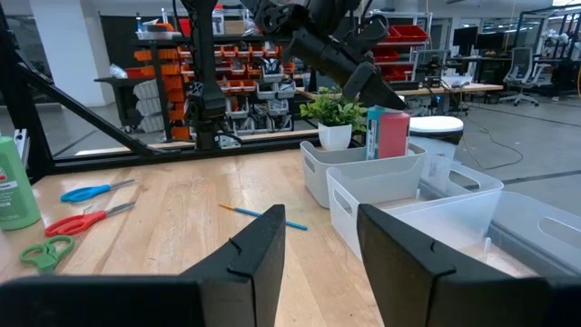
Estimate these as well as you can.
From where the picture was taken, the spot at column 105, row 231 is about 43.7 centimetres away.
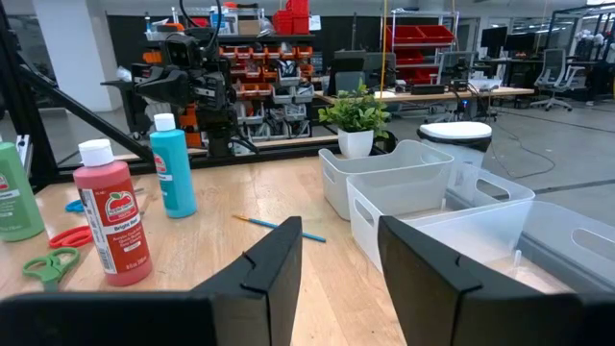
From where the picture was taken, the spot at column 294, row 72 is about 235.1 centimetres away.
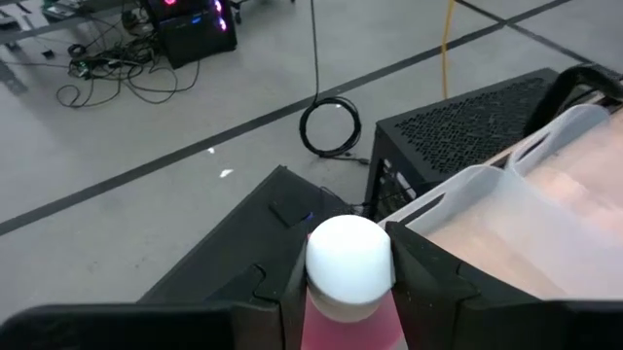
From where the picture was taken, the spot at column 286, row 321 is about 6.6 centimetres away.
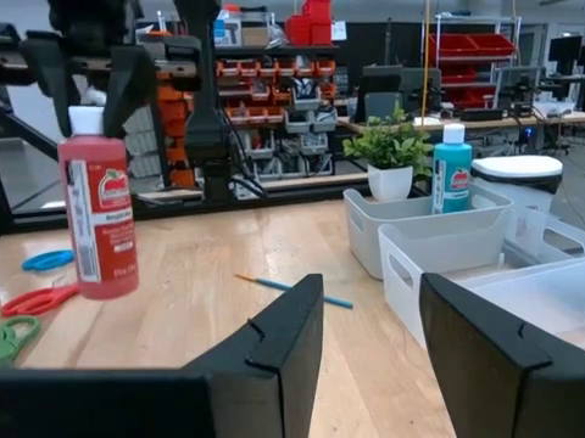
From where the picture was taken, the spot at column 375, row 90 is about 242.7 centimetres away.
